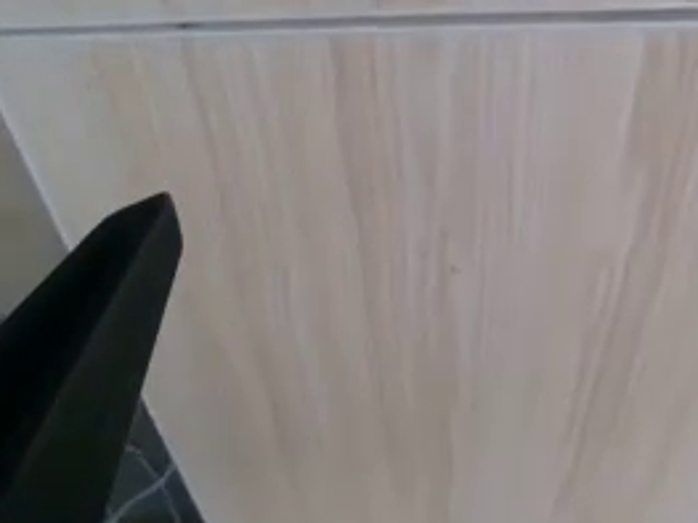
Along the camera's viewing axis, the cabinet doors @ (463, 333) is 56.4 cm out.
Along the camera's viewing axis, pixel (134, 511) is 112.5 cm out.
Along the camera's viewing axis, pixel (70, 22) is 39.5 cm out.
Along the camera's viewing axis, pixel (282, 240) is 50.0 cm out.
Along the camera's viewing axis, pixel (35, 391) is 9.0 cm out.
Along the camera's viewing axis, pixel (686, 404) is 63.1 cm out.
